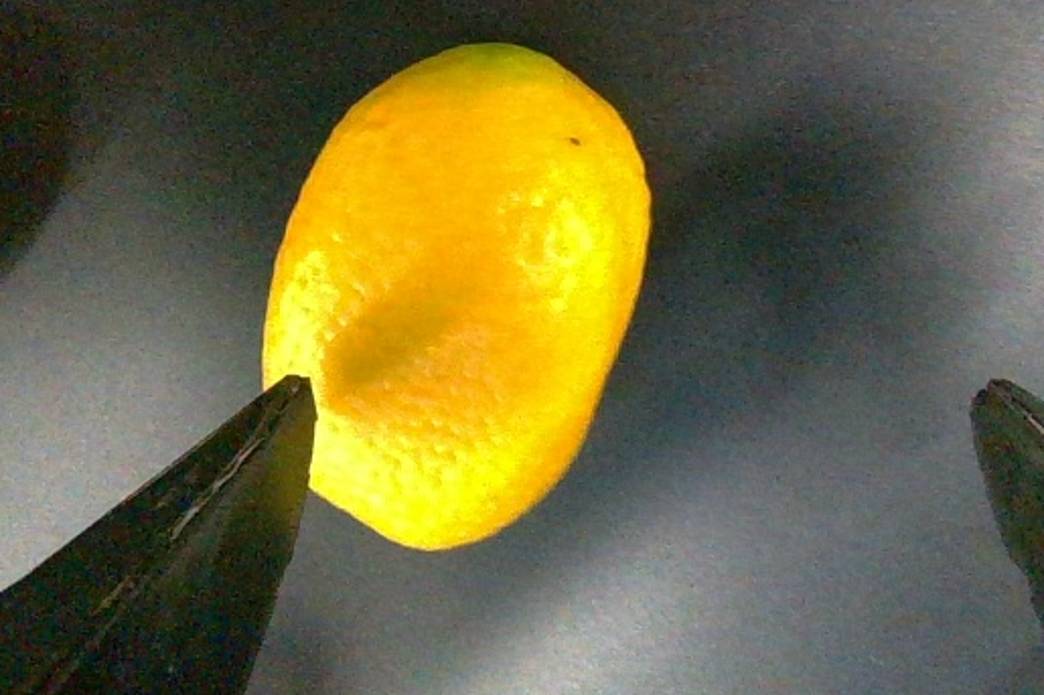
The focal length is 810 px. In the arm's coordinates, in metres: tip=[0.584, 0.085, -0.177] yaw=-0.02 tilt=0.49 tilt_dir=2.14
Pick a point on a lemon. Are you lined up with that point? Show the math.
Lemon: at (461, 290)
Where the gripper would land: (695, 314)
Error right in the image ≈ -0.024 m
Error up in the image ≈ 0.013 m
Image right, in the arm's axes = (cos(yaw), sin(yaw)) = (cos(-0.02), sin(-0.02)) = (1.000, -0.020)
Image up, in the arm's axes = (-sin(yaw), cos(yaw)) = (0.020, 1.000)
Move = error right · image right + error up · image up = -0.024 · (1.000, -0.020) + 0.013 · (0.020, 1.000) = (-0.024, 0.013) m
New position = tip + move = (0.584, 0.085) + (-0.024, 0.013) = (0.560, 0.098) m
Length of the move = √((-0.024)² + 0.013²) = 0.027 m
Lined up (within 0.02 m)? 0.027 ≥ 0.02, so no
